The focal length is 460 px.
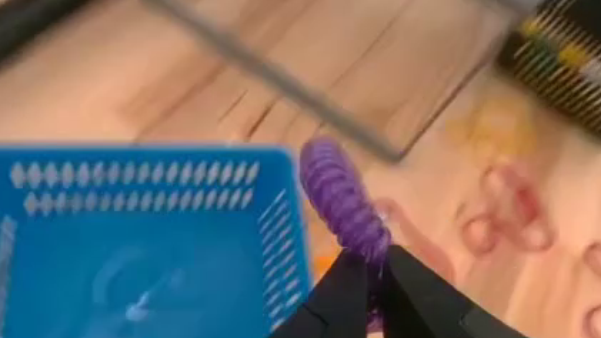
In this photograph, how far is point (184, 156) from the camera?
23.5 centimetres

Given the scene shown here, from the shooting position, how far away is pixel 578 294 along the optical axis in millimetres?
313

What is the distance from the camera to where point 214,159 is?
0.792ft

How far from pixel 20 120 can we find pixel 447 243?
278 millimetres

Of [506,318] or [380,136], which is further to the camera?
[380,136]

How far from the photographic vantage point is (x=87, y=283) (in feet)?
0.810

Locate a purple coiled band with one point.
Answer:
[341, 201]

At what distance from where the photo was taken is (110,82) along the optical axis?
0.311 meters

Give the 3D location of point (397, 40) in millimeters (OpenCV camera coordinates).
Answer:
(84, -110, 396)

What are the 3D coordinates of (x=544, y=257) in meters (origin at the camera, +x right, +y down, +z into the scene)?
(0.178, 0.065, 0.322)

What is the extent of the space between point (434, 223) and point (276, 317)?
0.436ft

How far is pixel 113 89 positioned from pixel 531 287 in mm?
311

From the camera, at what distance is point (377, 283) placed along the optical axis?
0.089 metres

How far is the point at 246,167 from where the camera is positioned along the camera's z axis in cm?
25.1

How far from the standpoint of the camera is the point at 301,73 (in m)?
0.352

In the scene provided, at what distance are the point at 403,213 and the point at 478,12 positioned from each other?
0.810 ft

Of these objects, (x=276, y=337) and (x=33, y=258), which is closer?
(x=276, y=337)
